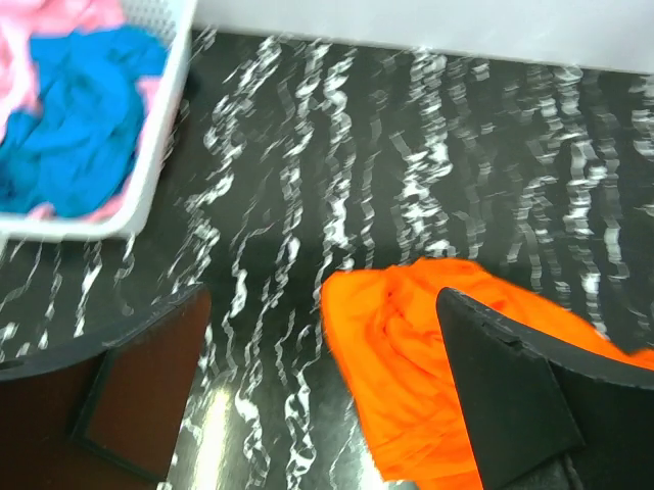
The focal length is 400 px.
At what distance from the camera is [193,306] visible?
13.2cm

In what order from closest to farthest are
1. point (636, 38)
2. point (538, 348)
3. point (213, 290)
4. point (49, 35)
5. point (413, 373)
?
1. point (538, 348)
2. point (413, 373)
3. point (213, 290)
4. point (49, 35)
5. point (636, 38)

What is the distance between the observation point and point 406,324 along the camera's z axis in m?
0.41

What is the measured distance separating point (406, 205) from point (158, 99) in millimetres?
313

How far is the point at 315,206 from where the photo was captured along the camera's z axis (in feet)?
1.66

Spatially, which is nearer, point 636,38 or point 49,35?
point 49,35

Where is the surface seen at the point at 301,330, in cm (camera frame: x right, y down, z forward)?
(-3.0, 9.3, 45.6)

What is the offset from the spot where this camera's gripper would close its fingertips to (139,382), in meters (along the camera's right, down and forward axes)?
(-0.044, 0.013, -0.053)

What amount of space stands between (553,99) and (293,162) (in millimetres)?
394

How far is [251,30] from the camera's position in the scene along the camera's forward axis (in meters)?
0.59

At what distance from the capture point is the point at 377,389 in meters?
0.42

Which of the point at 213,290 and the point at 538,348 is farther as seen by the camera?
the point at 213,290

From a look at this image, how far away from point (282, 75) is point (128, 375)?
559mm

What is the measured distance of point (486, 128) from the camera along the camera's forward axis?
55.8 cm

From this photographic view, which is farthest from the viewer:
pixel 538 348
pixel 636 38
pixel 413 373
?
pixel 636 38

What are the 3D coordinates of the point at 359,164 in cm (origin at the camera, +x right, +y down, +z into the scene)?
(4.1, -11.1, 53.0)

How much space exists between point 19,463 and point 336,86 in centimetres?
57.7

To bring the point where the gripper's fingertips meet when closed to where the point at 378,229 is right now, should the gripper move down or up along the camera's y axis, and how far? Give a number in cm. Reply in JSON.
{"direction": "up", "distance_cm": 4.4}

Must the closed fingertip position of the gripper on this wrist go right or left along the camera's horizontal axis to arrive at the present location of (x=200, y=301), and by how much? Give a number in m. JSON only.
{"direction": "left", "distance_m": 0.044}

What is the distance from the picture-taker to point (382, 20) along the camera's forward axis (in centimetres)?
55.8

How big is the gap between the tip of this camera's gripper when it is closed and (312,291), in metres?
0.32

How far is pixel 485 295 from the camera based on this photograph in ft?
1.37

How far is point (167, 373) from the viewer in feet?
0.37

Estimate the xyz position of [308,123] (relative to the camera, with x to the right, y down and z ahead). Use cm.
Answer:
(-2.8, -17.3, 54.8)

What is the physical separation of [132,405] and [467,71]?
633mm

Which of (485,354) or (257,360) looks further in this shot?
(257,360)

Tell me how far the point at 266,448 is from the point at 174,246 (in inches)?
10.00
